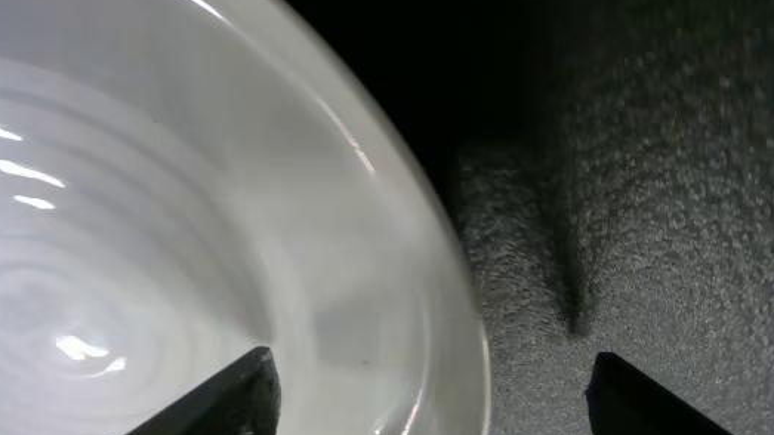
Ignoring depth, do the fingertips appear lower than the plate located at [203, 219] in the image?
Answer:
Yes.
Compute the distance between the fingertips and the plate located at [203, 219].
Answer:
The gap is 2.1 inches.
